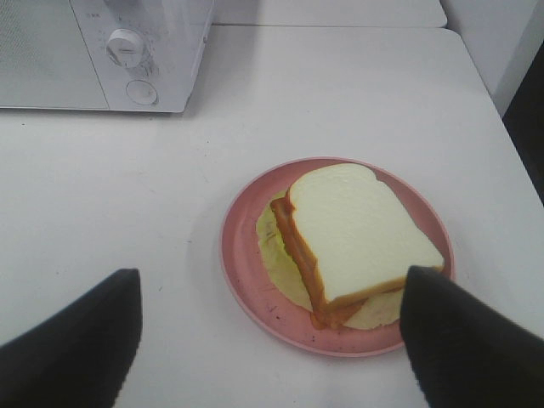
1. How far is the sandwich @ 353,242 from me, looking through this camera?
The depth is 359 mm.
2. Estimate how far from the lens pixel 263,312 is.
I'd estimate 366 mm.
3. Which is farther away in this picture, pixel 387,317 or pixel 56,347?
My answer is pixel 387,317.
4. From the camera, how far is pixel 19,90?
Roughly 515 mm from the viewpoint.
5. please estimate depth for pixel 156,36
Close to 450 mm.
6. How much distance separates the camera from pixel 13,336?
Approximately 362 mm.
7. Could you estimate how far pixel 229,301 is from the camera?
Depth: 379 mm.
8. Quick check: how far is the sandwich @ 353,242 from pixel 13,336?
About 298 mm apart.
